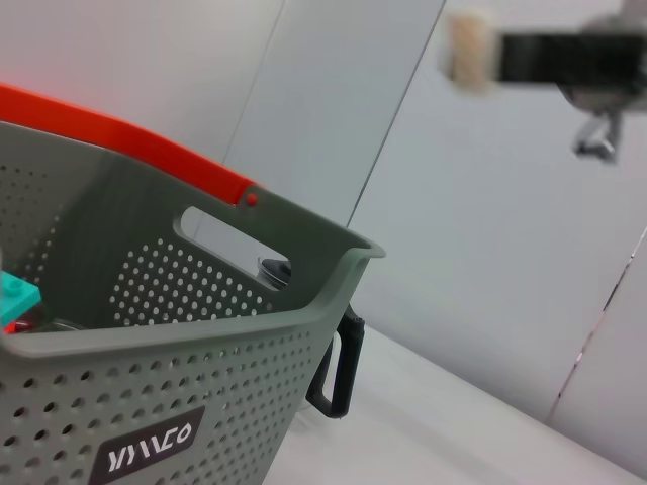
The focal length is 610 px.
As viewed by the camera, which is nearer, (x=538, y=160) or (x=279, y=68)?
(x=279, y=68)

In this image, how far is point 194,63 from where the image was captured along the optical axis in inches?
21.33

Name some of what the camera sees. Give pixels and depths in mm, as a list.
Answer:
- teal block [19,297]: 329 mm

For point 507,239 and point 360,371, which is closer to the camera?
point 360,371

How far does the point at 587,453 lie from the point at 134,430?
731 mm

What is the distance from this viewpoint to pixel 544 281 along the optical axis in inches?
33.91

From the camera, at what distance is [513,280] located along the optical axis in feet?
2.875

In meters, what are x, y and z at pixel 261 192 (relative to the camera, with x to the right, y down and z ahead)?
(-0.040, -0.039, 0.441)

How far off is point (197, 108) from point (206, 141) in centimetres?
3.9

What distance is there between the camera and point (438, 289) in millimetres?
916

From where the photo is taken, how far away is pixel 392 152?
0.927m

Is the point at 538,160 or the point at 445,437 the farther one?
the point at 538,160

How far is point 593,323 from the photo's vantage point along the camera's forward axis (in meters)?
0.840

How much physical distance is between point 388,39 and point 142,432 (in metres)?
0.698

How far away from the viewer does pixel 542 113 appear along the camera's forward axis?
2.783ft

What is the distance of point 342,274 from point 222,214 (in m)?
0.154

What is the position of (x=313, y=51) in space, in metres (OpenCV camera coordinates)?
(-0.003, -0.218, 0.691)

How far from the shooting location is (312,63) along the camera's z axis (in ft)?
2.293
